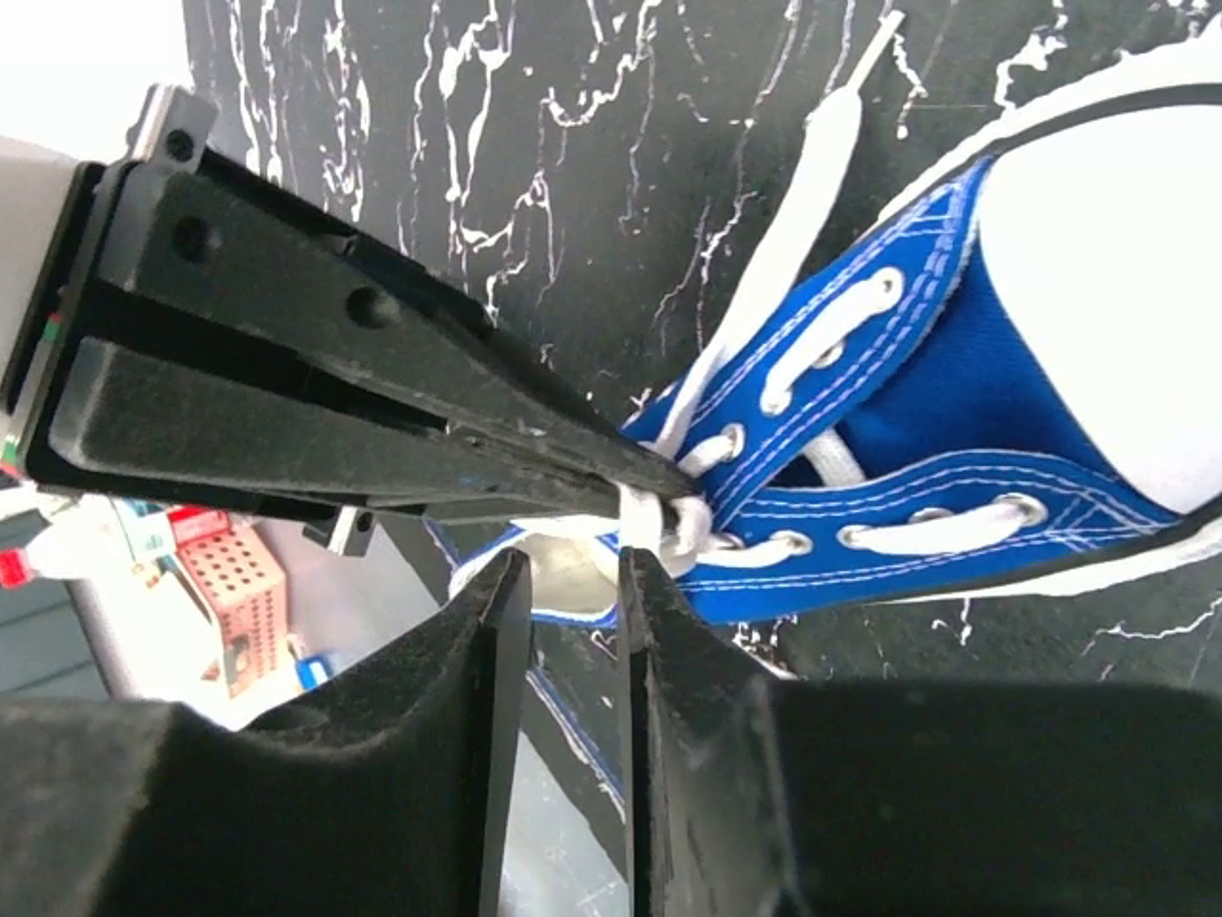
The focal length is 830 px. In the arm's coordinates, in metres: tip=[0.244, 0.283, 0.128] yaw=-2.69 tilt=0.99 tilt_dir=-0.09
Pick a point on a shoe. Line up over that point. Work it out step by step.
Shoe: pixel (1091, 367)
Going straight down, the gripper lands at: (783, 479)
Error right in the image ≈ 0.052 m
Error up in the image ≈ 0.037 m
Image right, in the arm's axes = (cos(yaw), sin(yaw)) = (cos(-2.69), sin(-2.69)) = (-0.900, -0.436)
Image up, in the arm's axes = (-sin(yaw), cos(yaw)) = (0.436, -0.900)
Move = error right × image right + error up × image up = 0.052 × (-0.900, -0.436) + 0.037 × (0.436, -0.900) = (-0.031, -0.056) m
Target = tip + move = (0.244, 0.283) + (-0.031, -0.056) = (0.213, 0.227) m
Distance to move = √((-0.031)² + (-0.056)²) = 0.064 m
Already lined up (within 0.02 m)? 0.064 ≥ 0.02, so no
